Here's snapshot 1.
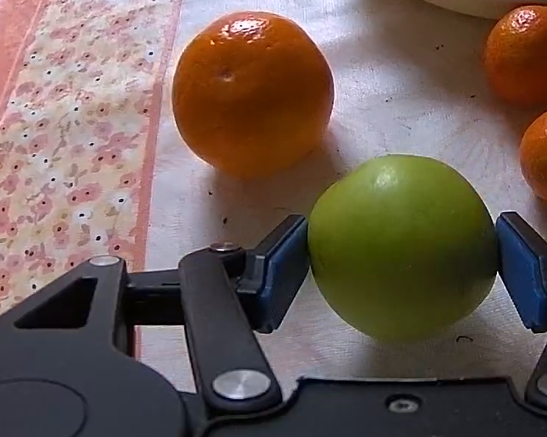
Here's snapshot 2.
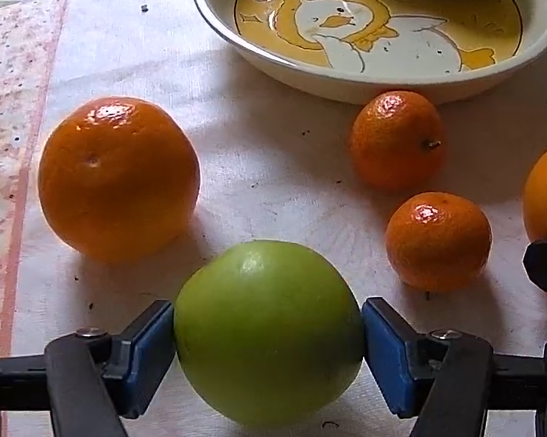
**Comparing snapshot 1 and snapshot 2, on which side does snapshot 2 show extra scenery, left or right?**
right

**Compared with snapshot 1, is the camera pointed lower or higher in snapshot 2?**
higher

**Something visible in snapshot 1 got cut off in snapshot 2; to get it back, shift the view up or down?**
down

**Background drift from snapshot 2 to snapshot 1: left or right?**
right

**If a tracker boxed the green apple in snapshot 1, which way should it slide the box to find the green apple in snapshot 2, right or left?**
left

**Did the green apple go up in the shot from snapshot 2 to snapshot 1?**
yes

